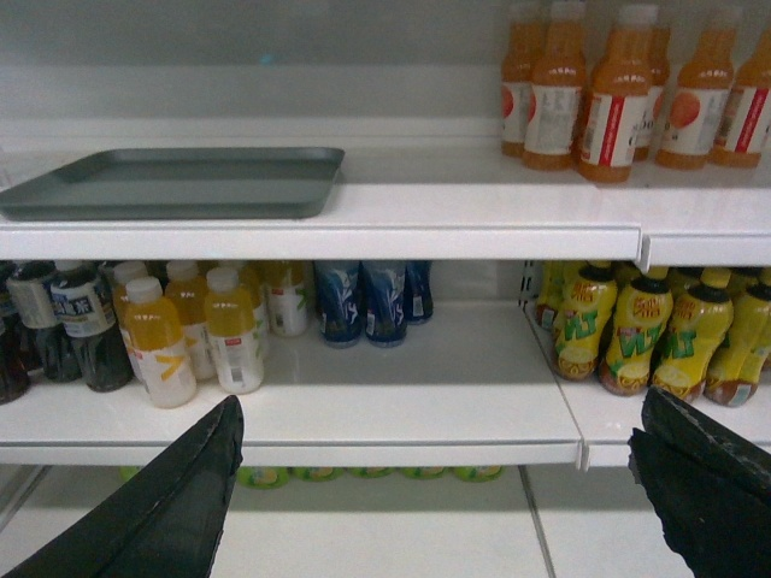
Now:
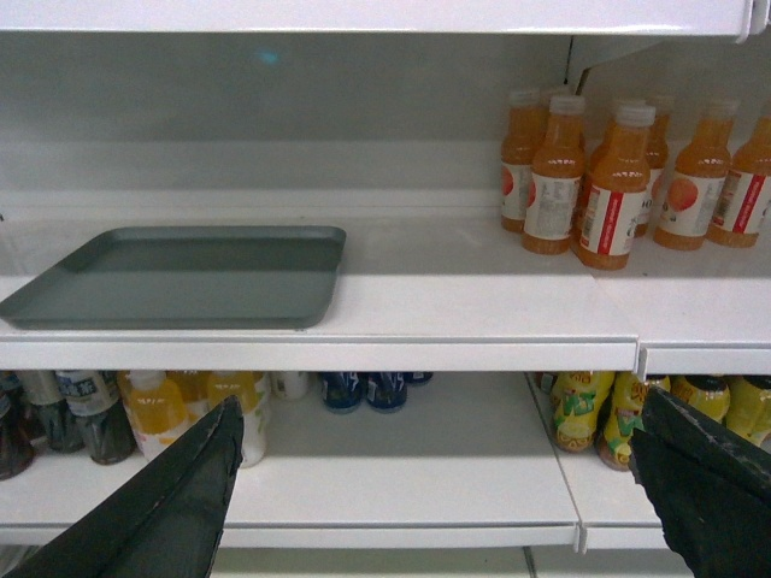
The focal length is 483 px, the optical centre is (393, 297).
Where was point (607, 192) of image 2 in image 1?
[609, 97]
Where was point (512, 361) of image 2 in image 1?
[513, 250]
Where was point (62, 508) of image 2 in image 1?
[58, 429]
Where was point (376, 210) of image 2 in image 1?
[375, 139]
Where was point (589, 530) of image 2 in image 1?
[592, 447]
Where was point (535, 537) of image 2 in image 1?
[537, 454]
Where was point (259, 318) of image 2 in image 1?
[256, 206]
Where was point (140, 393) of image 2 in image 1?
[136, 308]
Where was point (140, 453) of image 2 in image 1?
[136, 381]
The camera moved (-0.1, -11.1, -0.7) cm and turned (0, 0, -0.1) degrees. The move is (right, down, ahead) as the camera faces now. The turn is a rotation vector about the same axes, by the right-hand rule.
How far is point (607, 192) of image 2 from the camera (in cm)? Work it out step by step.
Match in image 1: (609, 97)
Lens distortion: small
Corrected for the turn = (609, 97) rotated by (0, 0, 0.1) degrees = (609, 97)
Disparity in y = 97 − 192 = -95 px
Pixels from centre = 97 − 297 = -200 px
Depth = (focal length × move down − pixels from centre × move ahead) ÷ disparity = (483 × (-11.1) − (-200) × (-0.7)) ÷ (-95) = (-5361.3 − 140) ÷ (-95) = -5501.3 ÷ (-95) = 57.9 cm
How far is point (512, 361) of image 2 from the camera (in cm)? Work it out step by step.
Match in image 1: (513, 250)
Lens distortion: small
Corrected for the turn = (513, 250) rotated by (0, 0, 0.1) degrees = (513, 250)
Disparity in y = 250 − 361 = -111 px
Pixels from centre = 250 − 297 = -47 px
Depth = (focal length × move down − pixels from centre × move ahead) ÷ disparity = (483 × (-11.1) − (-47) × (-0.7)) ÷ (-111) = (-5361.3 − 32.9) ÷ (-111) = -5394.2 ÷ (-111) = 48.6 cm
